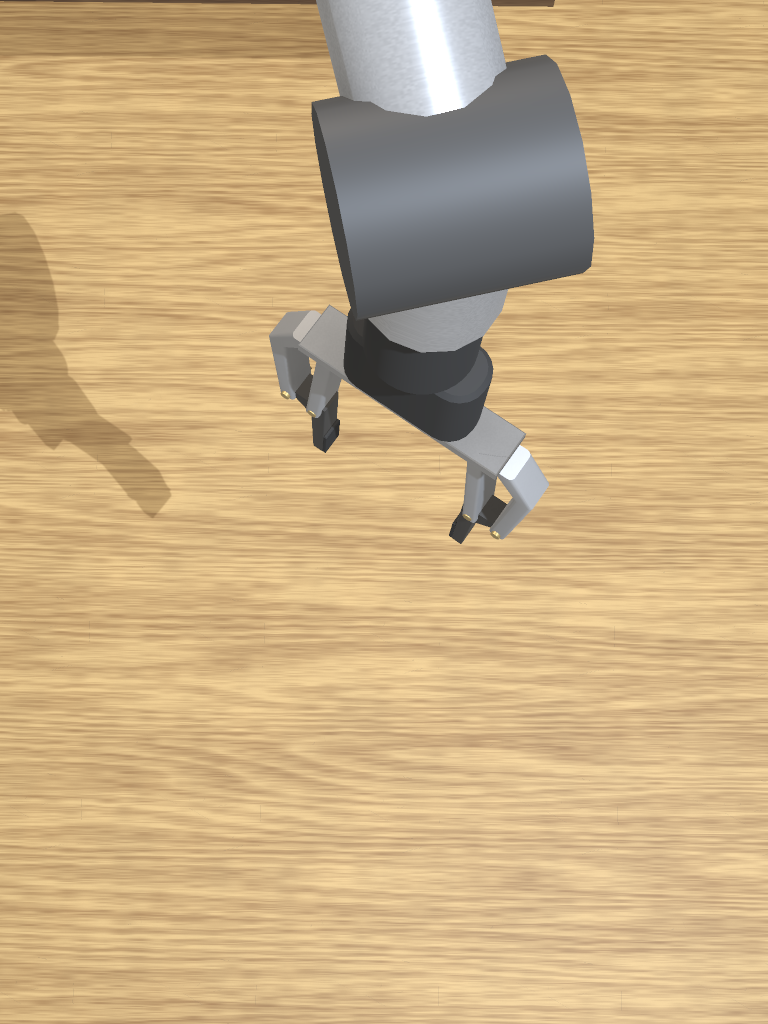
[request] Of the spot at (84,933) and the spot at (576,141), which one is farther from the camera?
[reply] the spot at (84,933)
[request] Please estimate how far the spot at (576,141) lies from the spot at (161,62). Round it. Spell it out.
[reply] one hundred forty-four centimetres
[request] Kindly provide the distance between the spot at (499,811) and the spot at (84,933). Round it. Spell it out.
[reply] forty-two centimetres
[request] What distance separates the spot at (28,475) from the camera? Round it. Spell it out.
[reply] one hundred seventy-seven centimetres
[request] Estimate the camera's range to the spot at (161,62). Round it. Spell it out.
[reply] one hundred eighty-six centimetres
